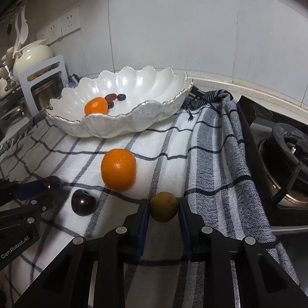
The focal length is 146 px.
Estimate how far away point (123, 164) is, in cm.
13.7
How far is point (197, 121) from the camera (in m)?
0.249
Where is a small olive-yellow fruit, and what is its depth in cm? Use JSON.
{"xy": [163, 206], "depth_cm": 11.6}
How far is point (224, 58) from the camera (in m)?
0.277
